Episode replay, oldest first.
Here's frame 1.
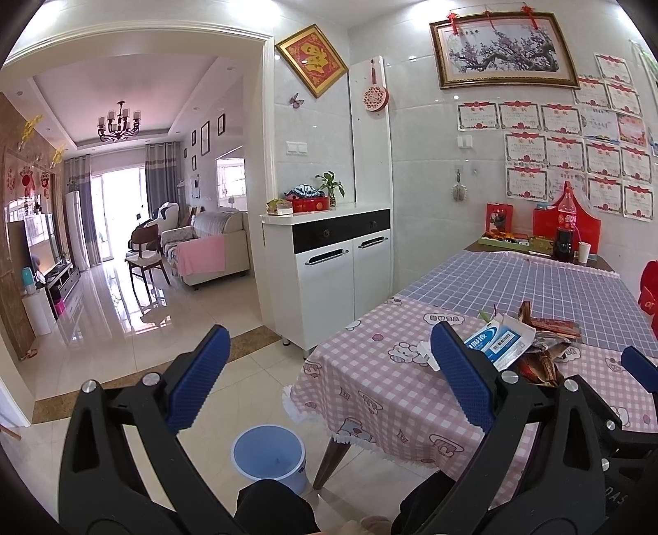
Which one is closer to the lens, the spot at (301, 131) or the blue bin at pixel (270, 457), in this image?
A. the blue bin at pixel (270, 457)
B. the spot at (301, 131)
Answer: A
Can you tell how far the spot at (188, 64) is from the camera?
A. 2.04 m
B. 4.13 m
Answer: A
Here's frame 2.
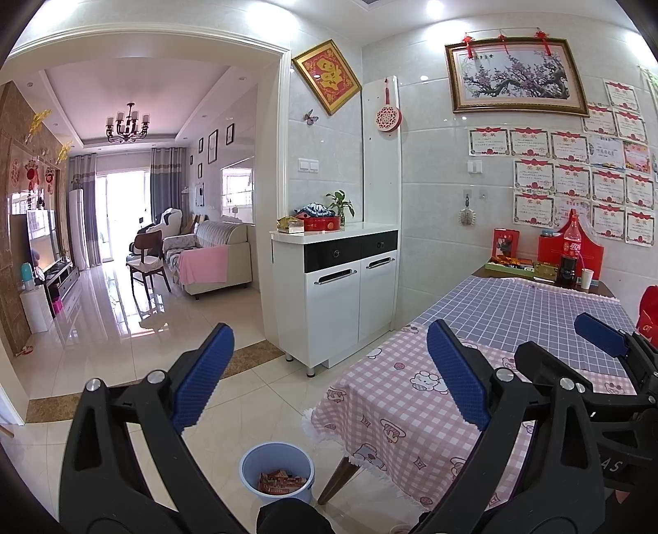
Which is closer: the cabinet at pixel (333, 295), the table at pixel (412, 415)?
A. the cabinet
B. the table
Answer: B
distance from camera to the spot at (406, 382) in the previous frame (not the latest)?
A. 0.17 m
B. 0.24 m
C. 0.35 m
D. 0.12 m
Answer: C
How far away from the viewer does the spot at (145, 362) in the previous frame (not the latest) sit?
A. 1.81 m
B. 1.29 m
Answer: B
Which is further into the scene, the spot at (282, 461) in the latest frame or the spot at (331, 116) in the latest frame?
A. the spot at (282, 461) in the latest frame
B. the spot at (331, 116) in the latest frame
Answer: B
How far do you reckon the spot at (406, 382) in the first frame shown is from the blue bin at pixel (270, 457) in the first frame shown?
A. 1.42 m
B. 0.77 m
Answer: B
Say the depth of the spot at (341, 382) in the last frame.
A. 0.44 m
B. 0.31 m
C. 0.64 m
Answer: A
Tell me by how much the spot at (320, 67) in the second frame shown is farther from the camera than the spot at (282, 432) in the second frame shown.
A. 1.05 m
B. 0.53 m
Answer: B
